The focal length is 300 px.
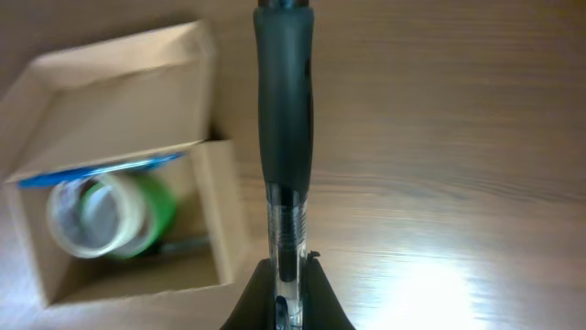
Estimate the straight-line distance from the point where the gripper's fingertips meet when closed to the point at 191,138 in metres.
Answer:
0.21

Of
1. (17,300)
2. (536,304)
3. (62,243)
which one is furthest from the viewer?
(17,300)

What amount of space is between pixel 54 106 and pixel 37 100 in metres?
0.02

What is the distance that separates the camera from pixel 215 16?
0.35 meters

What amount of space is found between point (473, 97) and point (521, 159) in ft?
0.30

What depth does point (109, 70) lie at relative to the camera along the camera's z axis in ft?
1.15

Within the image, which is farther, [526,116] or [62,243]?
[526,116]

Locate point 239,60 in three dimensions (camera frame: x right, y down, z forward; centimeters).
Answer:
(-6.1, -12.2, 35.3)

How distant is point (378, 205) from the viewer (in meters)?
0.36

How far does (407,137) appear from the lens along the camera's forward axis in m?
0.35

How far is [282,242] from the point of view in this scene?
0.261ft

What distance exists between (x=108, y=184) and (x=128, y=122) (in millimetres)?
70

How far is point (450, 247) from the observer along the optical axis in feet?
1.19

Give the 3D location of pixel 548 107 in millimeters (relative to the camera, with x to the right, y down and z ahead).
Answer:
(298, -65, 339)

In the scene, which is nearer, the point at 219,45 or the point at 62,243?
the point at 62,243

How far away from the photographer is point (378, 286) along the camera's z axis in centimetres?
37.2

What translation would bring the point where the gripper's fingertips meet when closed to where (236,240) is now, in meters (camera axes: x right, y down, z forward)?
(-0.059, 0.049, 0.231)

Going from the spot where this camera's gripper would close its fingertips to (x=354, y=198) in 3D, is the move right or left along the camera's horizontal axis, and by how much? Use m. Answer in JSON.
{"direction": "right", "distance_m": 0.079}

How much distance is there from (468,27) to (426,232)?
24.2cm

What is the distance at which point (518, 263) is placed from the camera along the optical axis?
360 mm

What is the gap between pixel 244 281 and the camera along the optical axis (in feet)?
1.25

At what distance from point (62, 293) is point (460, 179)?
45.8 centimetres

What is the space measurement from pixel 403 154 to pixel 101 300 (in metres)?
0.36

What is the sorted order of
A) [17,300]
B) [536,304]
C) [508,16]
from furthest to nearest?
[17,300], [536,304], [508,16]

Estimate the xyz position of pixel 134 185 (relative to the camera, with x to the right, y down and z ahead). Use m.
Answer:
(-0.169, 0.023, 0.320)

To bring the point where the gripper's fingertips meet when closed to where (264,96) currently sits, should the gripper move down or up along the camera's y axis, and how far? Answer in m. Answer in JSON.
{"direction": "up", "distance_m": 0.050}

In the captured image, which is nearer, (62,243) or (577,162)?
(62,243)
